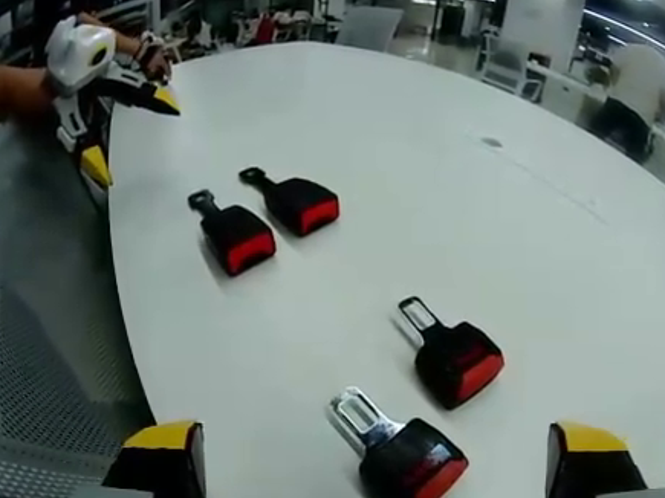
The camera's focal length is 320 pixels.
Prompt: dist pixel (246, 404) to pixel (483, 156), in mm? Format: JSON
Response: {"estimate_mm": 542}

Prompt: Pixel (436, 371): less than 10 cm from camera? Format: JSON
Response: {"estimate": false}

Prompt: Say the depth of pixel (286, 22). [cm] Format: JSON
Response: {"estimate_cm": 350.3}

